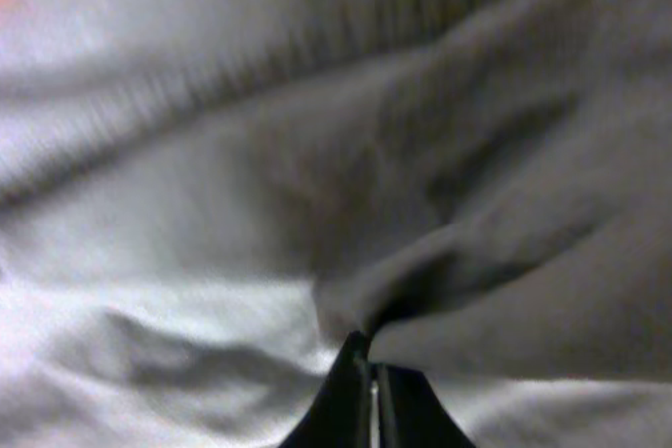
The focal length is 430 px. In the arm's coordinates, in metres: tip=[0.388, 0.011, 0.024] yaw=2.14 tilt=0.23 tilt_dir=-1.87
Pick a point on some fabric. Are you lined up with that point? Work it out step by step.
Fabric: at (456, 160)
Where the gripper would land: (390, 286)
Offset right in the image ≈ 0.018 m
Offset up in the image ≈ 0.038 m
Image right, in the arm's axes = (cos(yaw), sin(yaw)) = (cos(2.14), sin(2.14)) = (-0.539, 0.842)
Image up, in the arm's axes = (-sin(yaw), cos(yaw)) = (-0.842, -0.539)
Move = offset right × image right + offset up × image up = 0.018 × (-0.539, 0.842) + 0.038 × (-0.842, -0.539) = (-0.042, -0.005) m
New position = tip + move = (0.388, 0.011) + (-0.042, -0.005) = (0.346, 0.006) m
Length of the move = √((-0.042)² + (-0.005)²) = 0.042 m
Lined up (within 0.02 m)? 0.042 ≥ 0.02, so no
